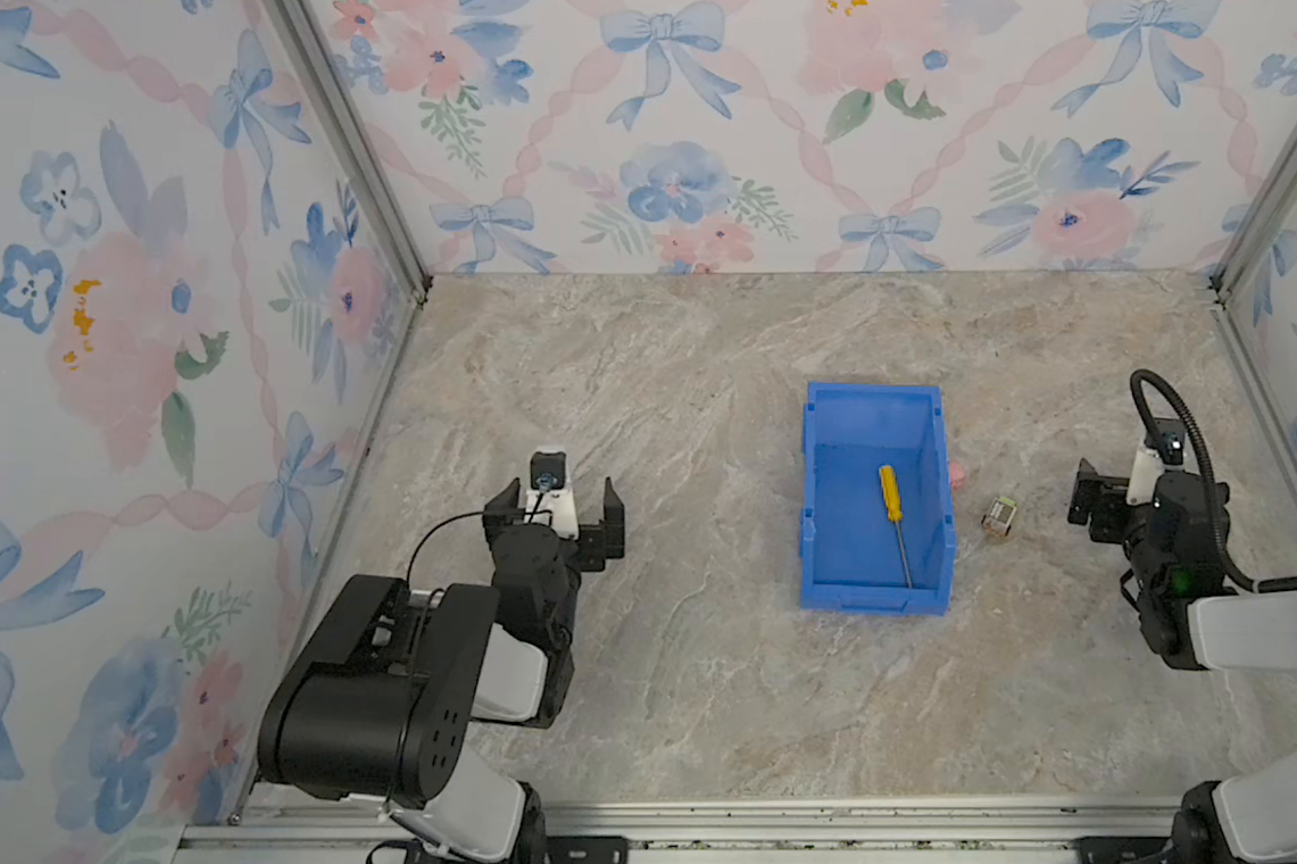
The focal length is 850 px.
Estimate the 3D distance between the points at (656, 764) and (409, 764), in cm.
42.0
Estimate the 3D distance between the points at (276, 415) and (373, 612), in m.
0.522
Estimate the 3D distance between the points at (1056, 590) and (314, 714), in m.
0.735
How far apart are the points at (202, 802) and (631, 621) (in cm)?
42.8
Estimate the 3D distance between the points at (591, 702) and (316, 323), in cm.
55.7
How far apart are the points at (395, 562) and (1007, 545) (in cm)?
69.2
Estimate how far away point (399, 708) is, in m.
0.464
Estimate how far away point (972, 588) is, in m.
0.933
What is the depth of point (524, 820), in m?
0.657
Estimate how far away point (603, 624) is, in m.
0.912
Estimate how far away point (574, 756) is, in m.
0.826
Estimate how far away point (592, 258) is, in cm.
123.6
